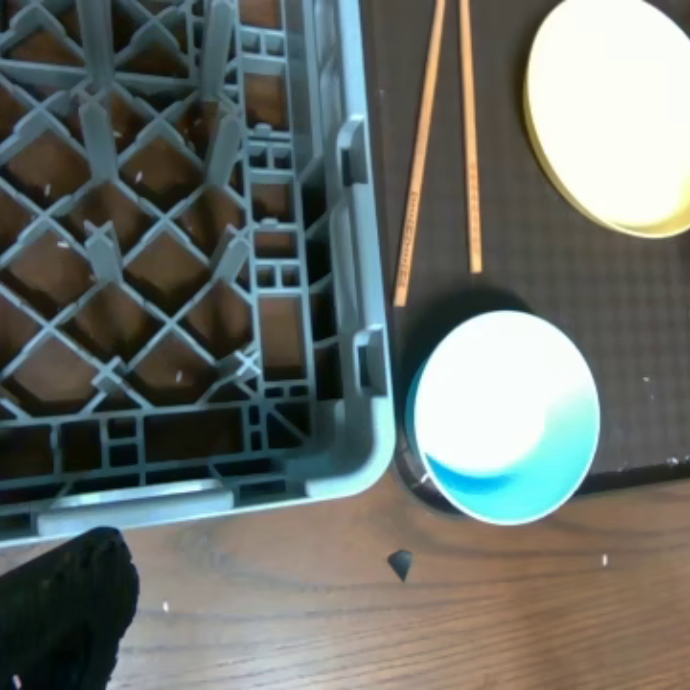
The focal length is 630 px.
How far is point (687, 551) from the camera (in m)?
0.454
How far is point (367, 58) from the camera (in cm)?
39.0
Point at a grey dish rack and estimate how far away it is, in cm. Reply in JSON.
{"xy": [14, 470], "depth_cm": 28.5}
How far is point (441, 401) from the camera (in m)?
0.381
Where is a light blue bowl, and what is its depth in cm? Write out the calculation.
Position in the image: (505, 405)
Opposite edges: (428, 470), (586, 365)
Span in pixels = sqrt((586 - 428)^2 + (470 - 365)^2) = 190 px
Real span: about 11.3 cm
Depth = focal length * real span / span in pixels = 630 * 11.3 / 190 = 37.5 cm
